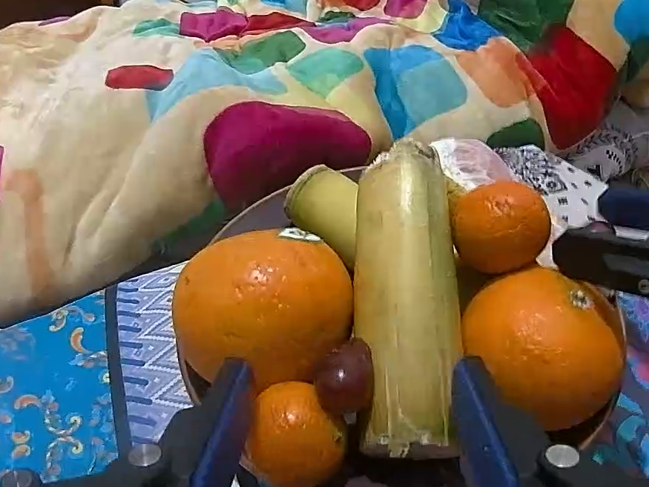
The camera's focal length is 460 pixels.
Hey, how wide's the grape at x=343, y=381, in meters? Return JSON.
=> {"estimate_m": 0.017}
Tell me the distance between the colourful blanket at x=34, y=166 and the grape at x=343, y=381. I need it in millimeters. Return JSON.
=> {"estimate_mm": 392}
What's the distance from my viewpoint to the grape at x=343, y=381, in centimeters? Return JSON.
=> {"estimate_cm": 12.6}
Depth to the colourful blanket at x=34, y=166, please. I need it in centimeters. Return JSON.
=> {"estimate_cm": 34.8}
